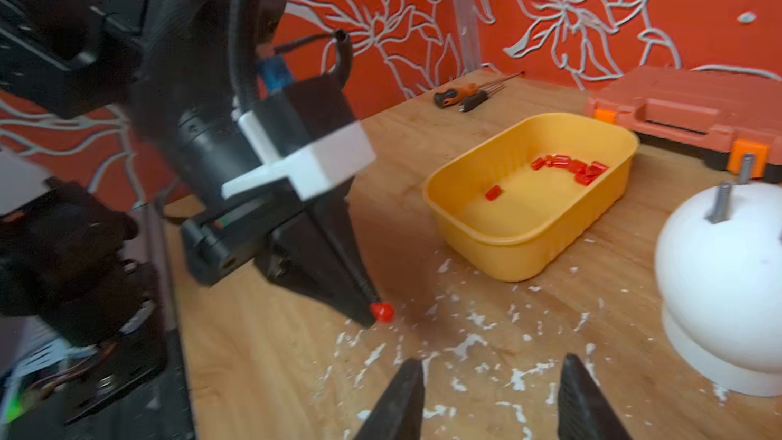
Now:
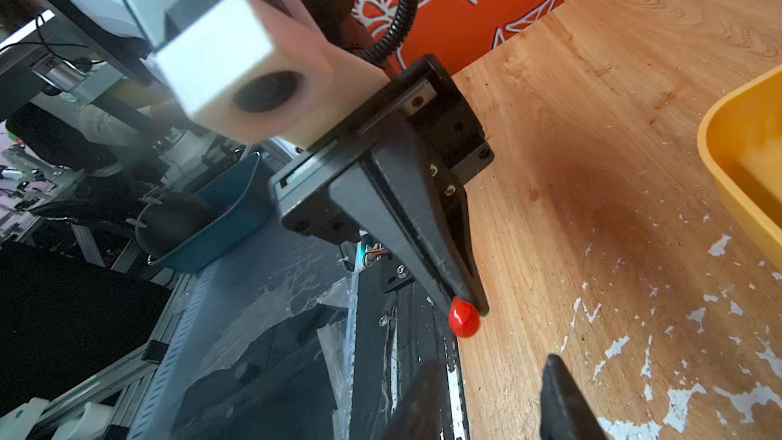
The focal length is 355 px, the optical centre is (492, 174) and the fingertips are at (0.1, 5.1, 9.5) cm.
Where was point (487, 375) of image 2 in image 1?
[236, 438]
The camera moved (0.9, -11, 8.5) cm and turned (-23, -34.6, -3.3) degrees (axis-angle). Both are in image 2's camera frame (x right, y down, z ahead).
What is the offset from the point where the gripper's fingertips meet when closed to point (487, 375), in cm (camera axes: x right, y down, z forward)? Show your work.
In image 1: (236, 438)
Lens distortion: small
Without the rotation = (236, 438) rotated by (23, 34.6, 3.3) degrees = (496, 227)
Parallax in y = 227 - 375 = -148 px
Pixels from centre = 227 - 174 = 53 px
Depth = (focal length × move down - pixels from centre × move ahead) / parallax = (355 × (-11) - 53 × 8.5) / (-148) = (-3905 - 450.5) / (-148) = -4355.5 / (-148) = 29.4 cm
Right of the camera ≈ -0.4 cm
Down from the camera ≈ 15.6 cm
From the fingertips = (right, down, depth) - fingertips = (-0.4, 15.6, 29.4) - (0.1, 5.1, 9.5) = (-0.5, 10.5, 19.9) cm
Between the fingers? no
